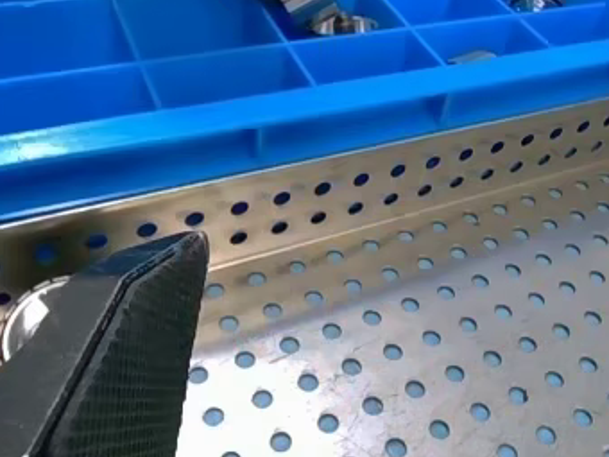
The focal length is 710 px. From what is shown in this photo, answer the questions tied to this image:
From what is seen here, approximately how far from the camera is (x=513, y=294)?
9.90 inches

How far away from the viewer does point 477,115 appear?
259 mm

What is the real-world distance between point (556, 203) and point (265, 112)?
13.9cm

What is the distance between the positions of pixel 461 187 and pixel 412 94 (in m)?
0.06

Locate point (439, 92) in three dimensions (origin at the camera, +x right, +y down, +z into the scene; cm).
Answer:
(4.6, -4.7, 23.6)

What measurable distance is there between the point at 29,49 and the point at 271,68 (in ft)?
0.32

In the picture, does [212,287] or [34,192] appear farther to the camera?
[212,287]

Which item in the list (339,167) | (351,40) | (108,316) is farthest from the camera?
(351,40)

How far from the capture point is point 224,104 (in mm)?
217

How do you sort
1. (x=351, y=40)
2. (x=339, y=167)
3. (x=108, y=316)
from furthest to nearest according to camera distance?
(x=351, y=40)
(x=339, y=167)
(x=108, y=316)

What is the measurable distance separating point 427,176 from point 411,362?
7.3cm

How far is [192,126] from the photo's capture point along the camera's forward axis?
20.8 cm

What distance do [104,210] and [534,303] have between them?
0.15m

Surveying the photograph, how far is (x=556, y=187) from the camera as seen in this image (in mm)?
296

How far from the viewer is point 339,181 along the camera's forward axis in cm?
24.3

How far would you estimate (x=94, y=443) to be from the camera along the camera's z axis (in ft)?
0.22

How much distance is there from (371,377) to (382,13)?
0.18 m

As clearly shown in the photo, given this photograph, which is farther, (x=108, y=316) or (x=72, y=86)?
(x=72, y=86)

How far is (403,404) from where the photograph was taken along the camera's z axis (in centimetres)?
21.8

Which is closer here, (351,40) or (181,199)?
(181,199)

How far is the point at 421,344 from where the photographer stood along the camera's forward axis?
233mm

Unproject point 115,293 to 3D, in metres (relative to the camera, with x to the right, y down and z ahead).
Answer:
(-0.020, 0.007, 0.077)

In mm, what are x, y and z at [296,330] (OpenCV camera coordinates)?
(-2, 33, 233)
